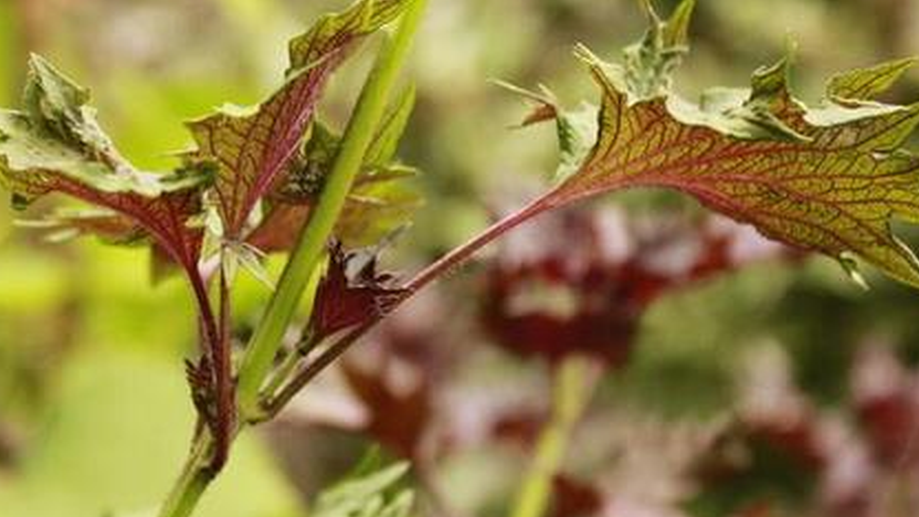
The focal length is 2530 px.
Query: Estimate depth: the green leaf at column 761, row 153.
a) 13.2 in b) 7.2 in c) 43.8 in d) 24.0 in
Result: a) 13.2 in
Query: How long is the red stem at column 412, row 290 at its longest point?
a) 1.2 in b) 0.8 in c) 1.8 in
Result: c) 1.8 in
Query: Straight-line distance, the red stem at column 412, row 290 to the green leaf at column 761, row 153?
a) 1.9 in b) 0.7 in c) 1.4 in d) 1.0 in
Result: a) 1.9 in
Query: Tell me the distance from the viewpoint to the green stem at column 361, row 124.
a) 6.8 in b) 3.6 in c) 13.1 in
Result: c) 13.1 in
